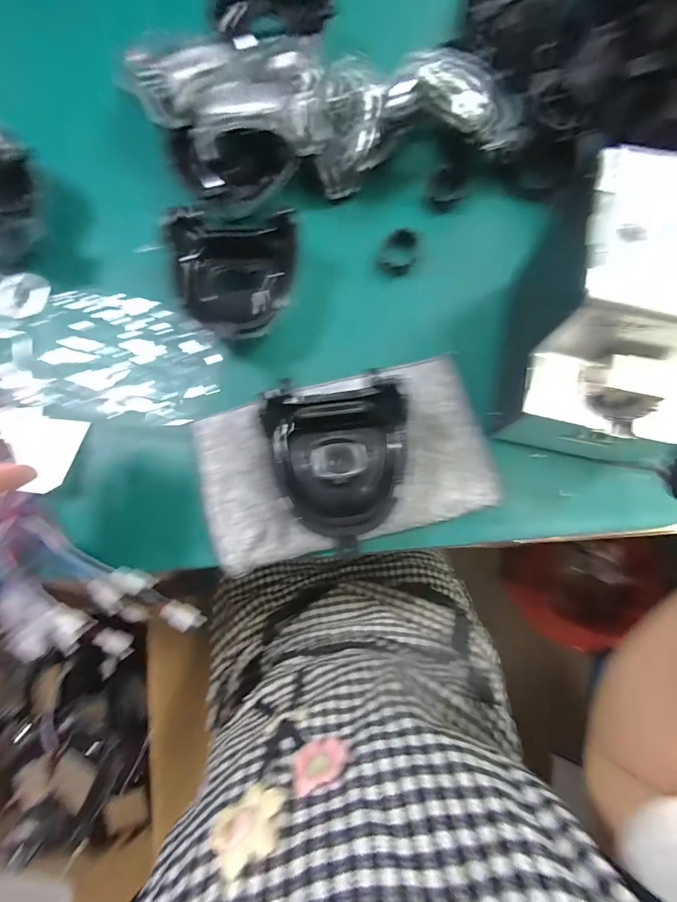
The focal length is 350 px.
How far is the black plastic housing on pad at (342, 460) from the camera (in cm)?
31.1
